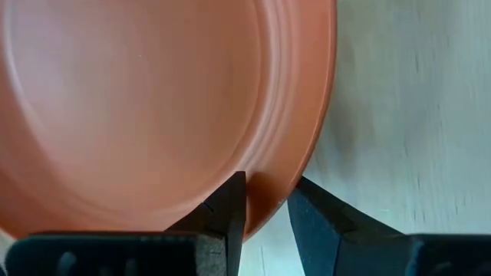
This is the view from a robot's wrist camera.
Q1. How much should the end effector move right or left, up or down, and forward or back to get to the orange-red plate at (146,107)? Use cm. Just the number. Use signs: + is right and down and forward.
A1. [-6, -3, 2]

